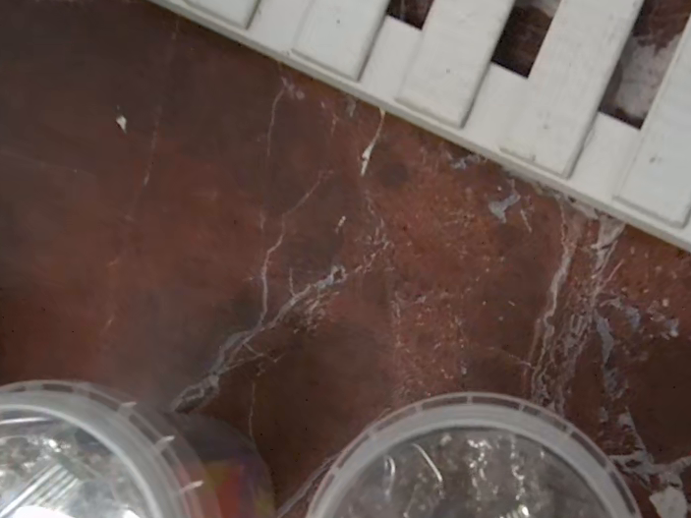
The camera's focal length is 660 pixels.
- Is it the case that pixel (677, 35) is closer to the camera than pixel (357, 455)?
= No
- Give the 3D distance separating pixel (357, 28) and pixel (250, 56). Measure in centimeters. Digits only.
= 4.2
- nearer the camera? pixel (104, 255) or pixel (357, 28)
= pixel (357, 28)
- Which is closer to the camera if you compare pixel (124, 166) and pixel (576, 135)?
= pixel (576, 135)
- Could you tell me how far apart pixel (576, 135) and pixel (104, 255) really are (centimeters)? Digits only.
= 14.2
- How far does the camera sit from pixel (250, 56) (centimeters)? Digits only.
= 21.8
